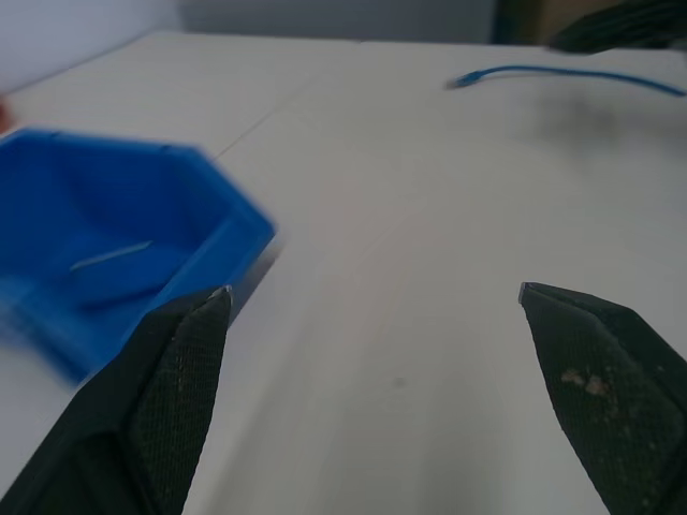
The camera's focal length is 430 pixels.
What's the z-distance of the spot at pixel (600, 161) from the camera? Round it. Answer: Approx. 32 cm
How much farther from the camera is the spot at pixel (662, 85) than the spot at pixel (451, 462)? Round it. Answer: Approx. 25 cm
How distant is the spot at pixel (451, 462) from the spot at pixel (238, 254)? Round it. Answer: Approx. 13 cm
